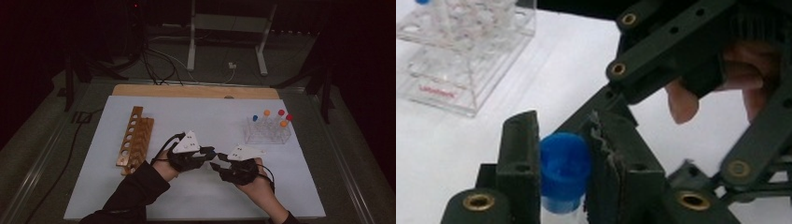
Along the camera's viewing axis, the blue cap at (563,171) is 8.8 cm out.
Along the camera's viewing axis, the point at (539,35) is 44.2 cm out.
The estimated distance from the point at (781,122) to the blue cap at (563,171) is 6.8 cm.
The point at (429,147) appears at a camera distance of 29.5 cm.
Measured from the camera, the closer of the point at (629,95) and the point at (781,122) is the point at (781,122).
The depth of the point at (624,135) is 9.0 cm.
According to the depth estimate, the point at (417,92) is 34.4 cm from the camera.
